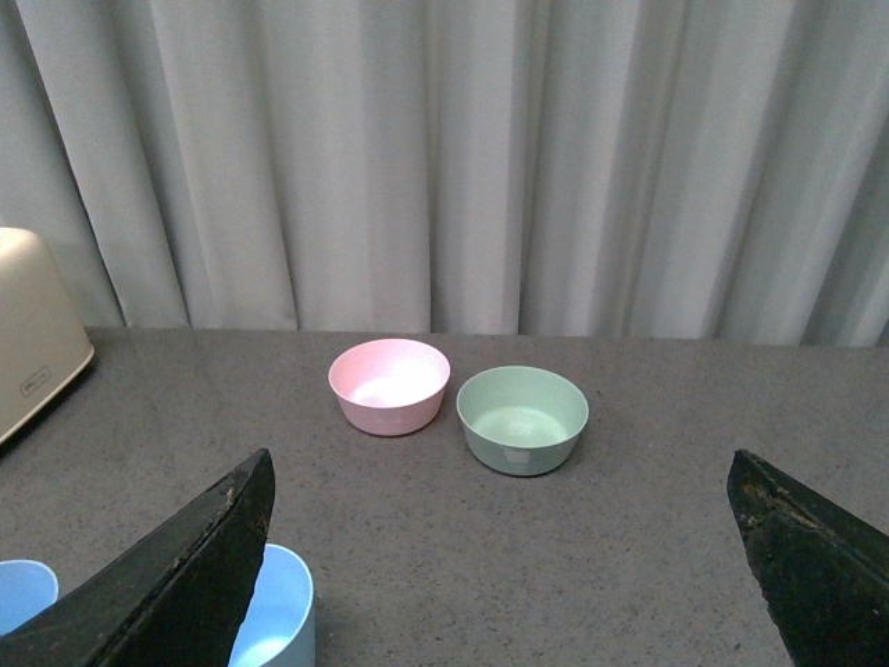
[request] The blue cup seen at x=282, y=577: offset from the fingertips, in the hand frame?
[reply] 11 centimeters to the left, 22 centimeters down, 14 centimeters forward
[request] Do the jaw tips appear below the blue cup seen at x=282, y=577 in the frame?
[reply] no
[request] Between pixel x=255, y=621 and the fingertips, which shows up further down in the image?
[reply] pixel x=255, y=621
